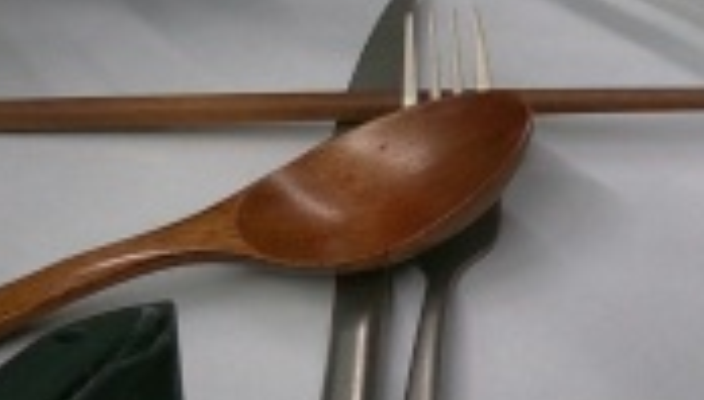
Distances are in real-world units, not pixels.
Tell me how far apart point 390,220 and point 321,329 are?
0.03 meters

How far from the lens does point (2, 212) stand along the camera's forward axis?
0.792ft

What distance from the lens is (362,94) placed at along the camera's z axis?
0.733 feet

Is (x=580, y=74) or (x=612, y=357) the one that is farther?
(x=580, y=74)

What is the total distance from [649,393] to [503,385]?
0.090 ft

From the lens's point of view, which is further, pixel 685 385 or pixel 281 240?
pixel 281 240

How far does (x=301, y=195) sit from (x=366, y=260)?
0.078 feet

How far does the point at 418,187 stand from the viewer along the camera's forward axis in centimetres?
17.7

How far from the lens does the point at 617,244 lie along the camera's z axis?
179 mm

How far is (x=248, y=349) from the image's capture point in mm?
186

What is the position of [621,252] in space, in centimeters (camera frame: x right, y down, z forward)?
(5.6, 1.1, 17.7)

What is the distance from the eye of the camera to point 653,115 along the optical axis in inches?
8.01

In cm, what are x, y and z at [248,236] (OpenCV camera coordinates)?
(-2.0, 0.8, 18.6)

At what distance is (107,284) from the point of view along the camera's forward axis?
0.639ft

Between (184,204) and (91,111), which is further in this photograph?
(91,111)

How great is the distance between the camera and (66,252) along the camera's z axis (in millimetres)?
223
